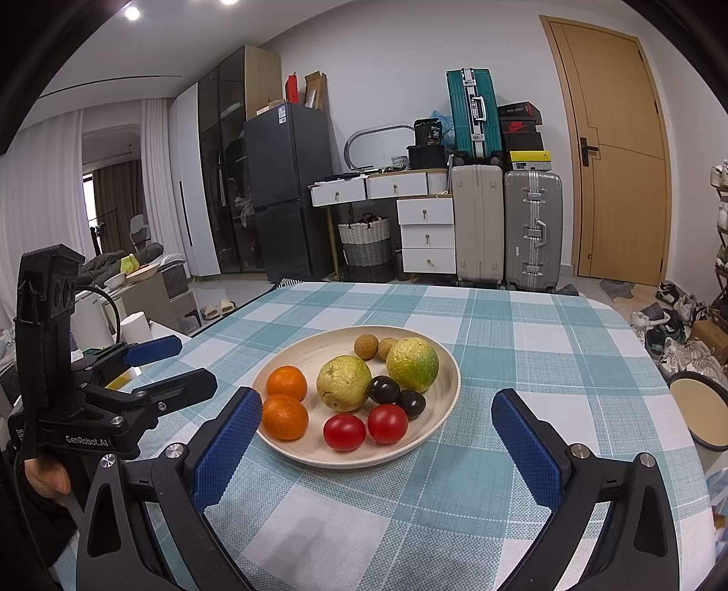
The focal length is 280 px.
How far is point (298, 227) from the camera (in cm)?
211.5
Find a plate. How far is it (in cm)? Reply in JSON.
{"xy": [309, 353], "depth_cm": 34.0}
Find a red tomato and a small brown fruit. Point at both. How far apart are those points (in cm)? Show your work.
Red tomato: pixel (387, 421), depth: about 20.7 cm
Small brown fruit: pixel (365, 345), depth: about 32.5 cm
Offset in the image plane: about 5.2 cm
Depth offset = 32.5 - 20.7 = 11.8 cm
Distance = sqrt(offset in the image plane^2 + depth offset^2) = sqrt(5.2^2 + 11.8^2) = 12.9 cm
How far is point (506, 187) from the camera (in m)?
1.45
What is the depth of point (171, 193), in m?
2.66
